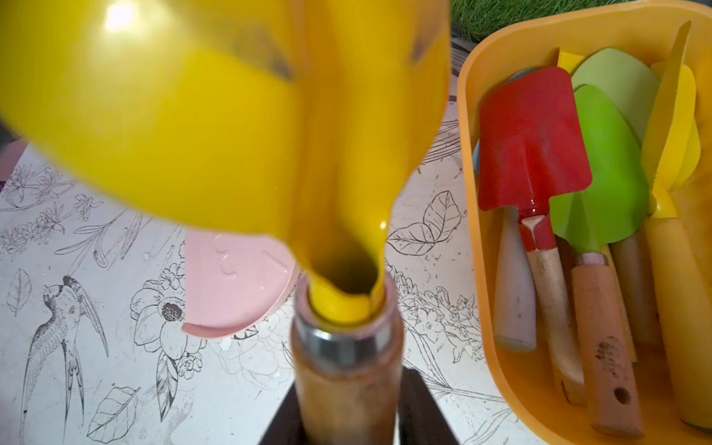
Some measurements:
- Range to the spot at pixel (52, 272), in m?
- Approximately 0.36 metres.
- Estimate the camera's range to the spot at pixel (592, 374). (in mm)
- Approximately 169 millimetres.
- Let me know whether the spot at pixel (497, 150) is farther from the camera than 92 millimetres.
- Yes.
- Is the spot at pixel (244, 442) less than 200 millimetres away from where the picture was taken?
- No.
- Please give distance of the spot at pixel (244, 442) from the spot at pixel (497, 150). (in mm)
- Approximately 283 millimetres.
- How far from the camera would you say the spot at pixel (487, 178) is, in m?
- Approximately 0.23 metres.
